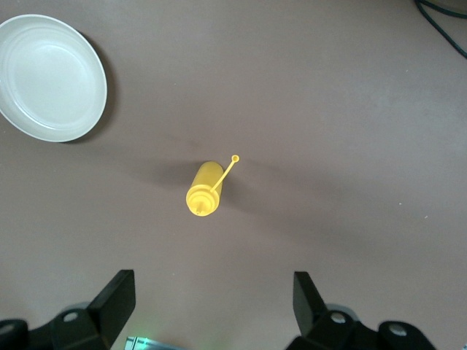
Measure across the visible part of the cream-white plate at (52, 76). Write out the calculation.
Real size ~ 19.8 cm
Edge pixels: (53, 18), (53, 141)
Apparent size = 141 - 18 = 123 px
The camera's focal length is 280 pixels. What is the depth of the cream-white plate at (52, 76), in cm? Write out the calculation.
Depth = focal length * real size / apparent size = 280 * 19.8 / 123 = 45.1 cm
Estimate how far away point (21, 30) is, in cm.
44.9
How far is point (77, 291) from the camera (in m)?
0.621
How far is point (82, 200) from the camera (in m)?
0.556
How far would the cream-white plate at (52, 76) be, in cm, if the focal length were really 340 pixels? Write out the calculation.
Depth = focal length * real size / apparent size = 340 * 19.8 / 123 = 54.7 cm
